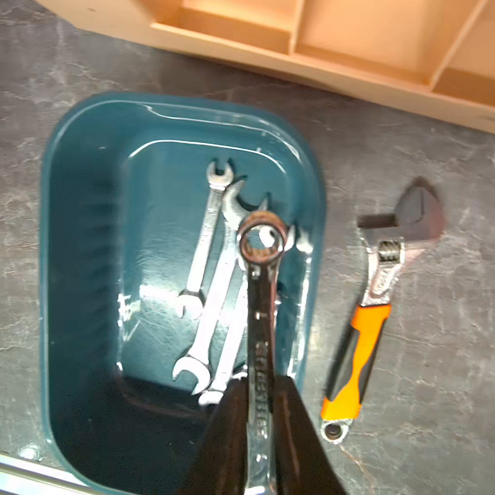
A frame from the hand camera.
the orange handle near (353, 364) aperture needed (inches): 1.0
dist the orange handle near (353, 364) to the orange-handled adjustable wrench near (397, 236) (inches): 3.9
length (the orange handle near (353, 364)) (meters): 0.094
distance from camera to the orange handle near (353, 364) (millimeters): 229
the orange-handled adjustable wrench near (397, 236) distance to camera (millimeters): 213
